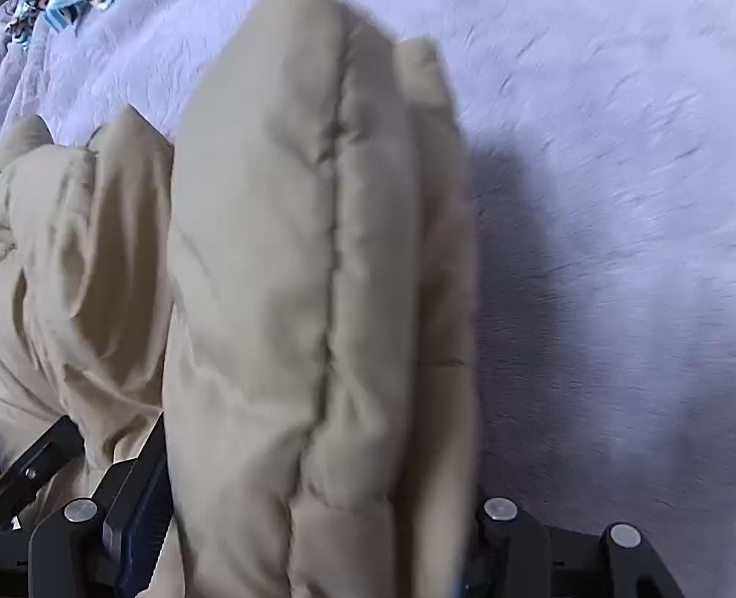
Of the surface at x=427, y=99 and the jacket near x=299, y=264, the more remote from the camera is the surface at x=427, y=99.
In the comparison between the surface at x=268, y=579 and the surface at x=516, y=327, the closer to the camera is the surface at x=268, y=579.
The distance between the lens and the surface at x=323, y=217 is 7 cm.
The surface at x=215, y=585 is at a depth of 7 cm.
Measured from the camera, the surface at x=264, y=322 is 7 cm away.
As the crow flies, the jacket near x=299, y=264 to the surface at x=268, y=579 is 6 cm.
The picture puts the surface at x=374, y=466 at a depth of 7 cm.
